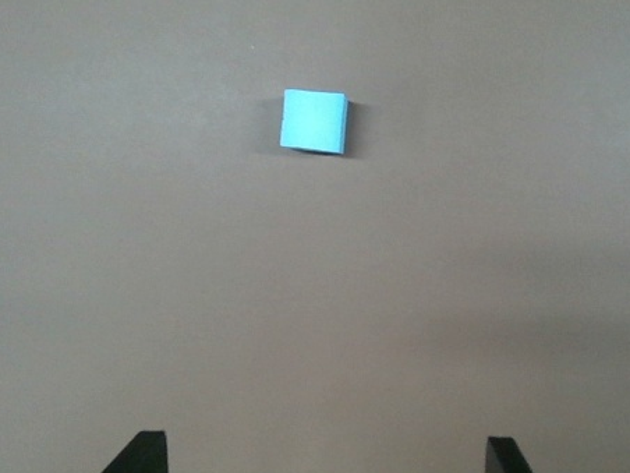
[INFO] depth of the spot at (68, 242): 67 cm.
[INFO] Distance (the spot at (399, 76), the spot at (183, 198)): 28 cm.
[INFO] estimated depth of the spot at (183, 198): 65 cm.
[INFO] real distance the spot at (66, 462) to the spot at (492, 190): 63 cm.
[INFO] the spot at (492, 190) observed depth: 60 cm.
